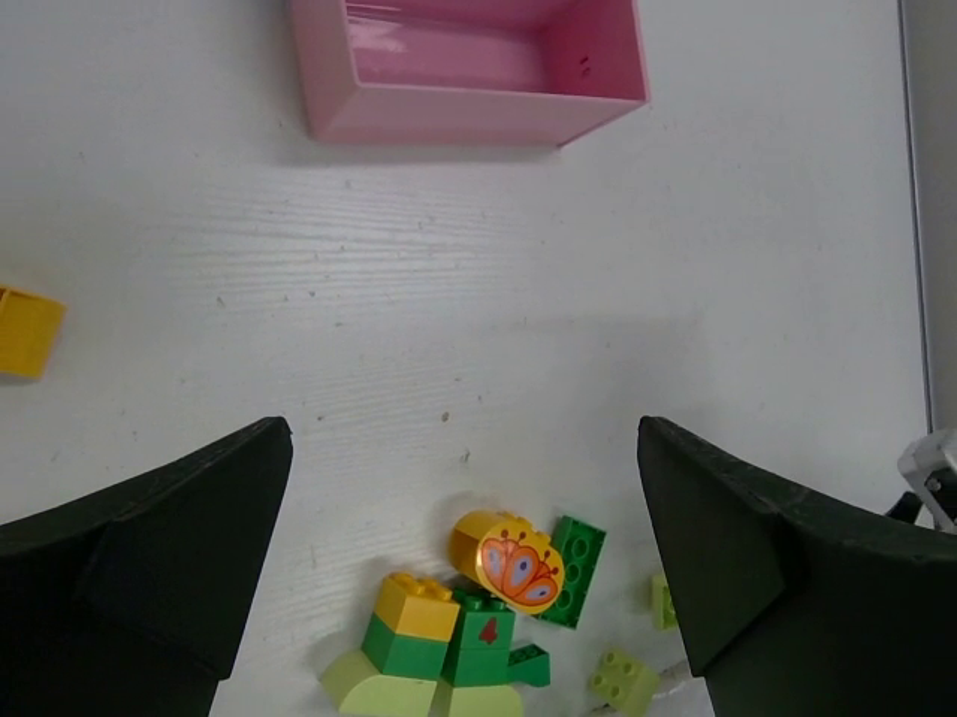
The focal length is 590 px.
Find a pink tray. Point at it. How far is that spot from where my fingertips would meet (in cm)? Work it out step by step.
Where the fingertips would meet: pixel (459, 430), depth ~ 14.9 cm
Pink tray: pixel (470, 67), depth ~ 34.0 cm
Ahead = object depth - fingertip depth = 34.0 - 14.9 = 19.1 cm
Right of the fingertips ~ -0.1 cm
Down from the fingertips ~ -19.1 cm
Total distance = sqrt(ahead**2 + right**2 + down**2) = sqrt(19.1**2 + (-0.1)**2 + (-19.1)**2) = 27.0 cm
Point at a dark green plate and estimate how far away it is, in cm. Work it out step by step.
Location: (568, 571)
Edges: (550, 622), (583, 522)
Apparent size = sqrt((583 - 550)**2 + (622 - 522)**2) = 105 px
Real size ~ 6.4 cm
Depth = focal length * real size / apparent size = 590 * 6.4 / 105 = 36.0 cm
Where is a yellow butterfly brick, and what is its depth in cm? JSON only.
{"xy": [518, 563], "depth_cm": 31.7}
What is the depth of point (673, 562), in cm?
12.3
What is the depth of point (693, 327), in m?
0.44
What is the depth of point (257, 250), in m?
0.28
